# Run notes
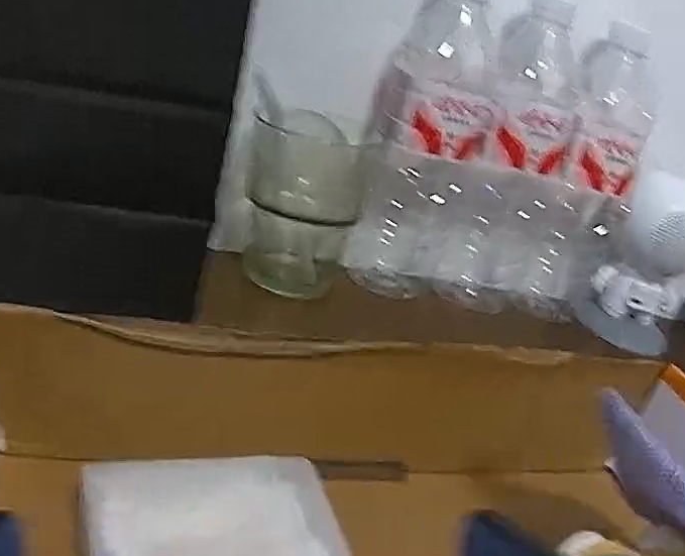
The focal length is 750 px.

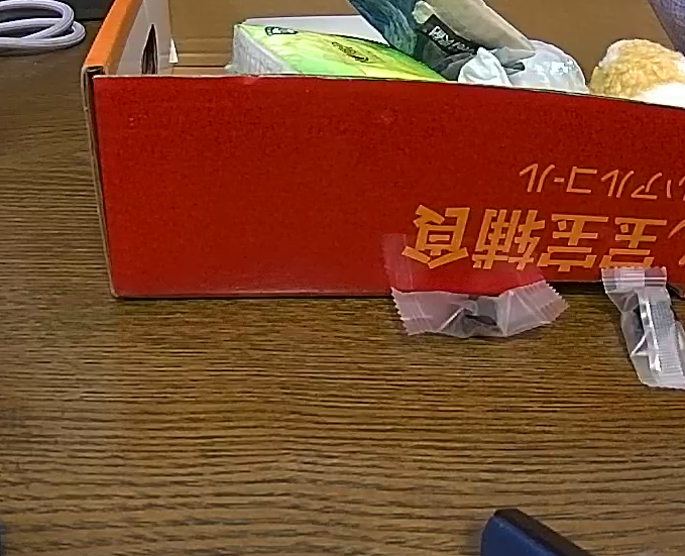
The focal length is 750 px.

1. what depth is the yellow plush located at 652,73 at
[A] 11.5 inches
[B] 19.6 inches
A
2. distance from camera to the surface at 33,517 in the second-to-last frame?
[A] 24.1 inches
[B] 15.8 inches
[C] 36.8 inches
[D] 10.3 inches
D
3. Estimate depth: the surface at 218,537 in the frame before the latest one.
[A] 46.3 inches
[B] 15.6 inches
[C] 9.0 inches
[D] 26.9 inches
C
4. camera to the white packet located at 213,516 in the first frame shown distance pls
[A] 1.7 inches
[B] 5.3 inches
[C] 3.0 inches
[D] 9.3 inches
D
